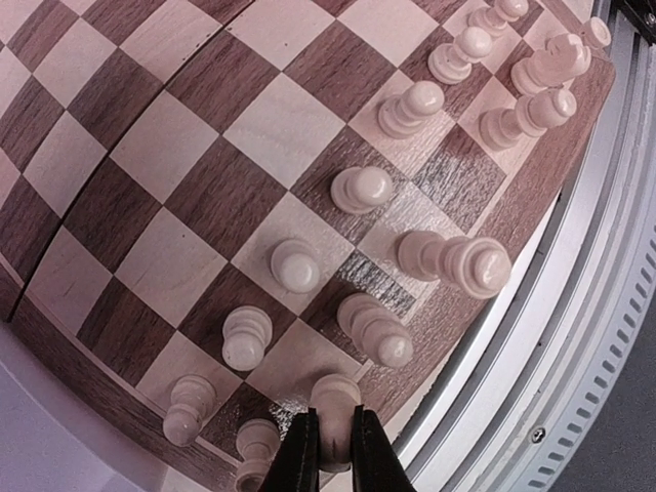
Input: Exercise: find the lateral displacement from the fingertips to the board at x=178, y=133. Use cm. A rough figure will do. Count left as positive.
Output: +5
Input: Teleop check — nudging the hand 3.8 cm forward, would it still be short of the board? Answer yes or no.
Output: yes
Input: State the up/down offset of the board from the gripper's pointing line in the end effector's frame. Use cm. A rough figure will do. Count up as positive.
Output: +7
